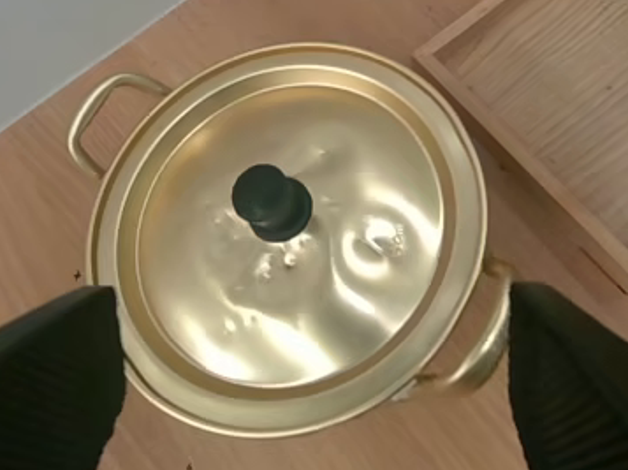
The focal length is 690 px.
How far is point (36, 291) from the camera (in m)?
0.37
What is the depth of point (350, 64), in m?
0.31
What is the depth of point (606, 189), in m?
0.33
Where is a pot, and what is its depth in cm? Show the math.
Location: (289, 233)
Endpoints: (86, 275), (486, 204)
Apparent size = √((486 - 86)² + (275 - 204)²) = 406 px
True size ≈ 16.8 cm
Depth = focal length × true size / apparent size = 690 × 16.8 / 406 = 28.6 cm
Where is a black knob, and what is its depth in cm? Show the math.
Location: (273, 199)
Endpoints: (244, 170), (300, 231)
Apparent size = √((300 - 244)² + (231 - 170)²) = 83 px
True size ≈ 3.4 cm
Depth = focal length × true size / apparent size = 690 × 3.4 / 83 = 28.3 cm
